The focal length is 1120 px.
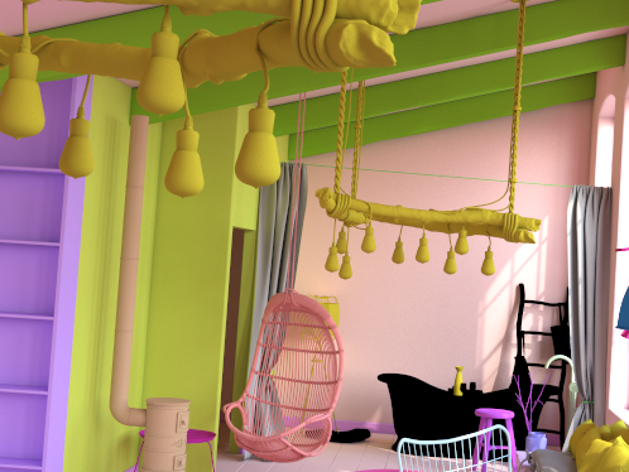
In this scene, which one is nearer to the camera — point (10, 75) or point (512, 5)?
point (10, 75)

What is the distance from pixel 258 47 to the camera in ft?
8.28

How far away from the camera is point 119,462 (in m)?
8.88

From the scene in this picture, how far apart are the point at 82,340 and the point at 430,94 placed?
13.6ft

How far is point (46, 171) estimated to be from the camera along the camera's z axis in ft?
23.9

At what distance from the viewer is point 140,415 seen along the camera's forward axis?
26.0 feet

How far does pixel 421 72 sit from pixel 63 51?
23.3 ft

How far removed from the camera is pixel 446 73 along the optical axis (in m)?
10.2

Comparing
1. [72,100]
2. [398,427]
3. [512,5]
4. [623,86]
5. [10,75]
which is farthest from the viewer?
[398,427]

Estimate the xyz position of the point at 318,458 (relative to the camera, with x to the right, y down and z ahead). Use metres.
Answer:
(0.05, 2.10, 10.65)

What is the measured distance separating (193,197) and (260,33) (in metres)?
6.95

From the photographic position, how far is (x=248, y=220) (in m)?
10.2

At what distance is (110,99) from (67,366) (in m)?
1.90

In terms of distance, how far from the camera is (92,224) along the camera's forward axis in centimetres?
781

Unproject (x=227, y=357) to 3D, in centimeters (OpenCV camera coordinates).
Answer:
(-96, 136, 1264)

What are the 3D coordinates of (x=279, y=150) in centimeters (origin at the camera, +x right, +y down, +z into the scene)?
(-36, -90, 1186)

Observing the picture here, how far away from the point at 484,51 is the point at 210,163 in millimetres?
2556

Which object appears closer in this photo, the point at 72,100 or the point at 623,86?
the point at 72,100

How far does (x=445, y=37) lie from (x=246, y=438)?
333 centimetres

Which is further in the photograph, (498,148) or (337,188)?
(498,148)

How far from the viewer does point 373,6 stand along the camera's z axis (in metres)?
2.26

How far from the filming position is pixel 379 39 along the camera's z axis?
87.3 inches

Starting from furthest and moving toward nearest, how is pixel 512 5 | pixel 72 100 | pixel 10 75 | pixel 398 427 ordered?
pixel 398 427, pixel 512 5, pixel 72 100, pixel 10 75
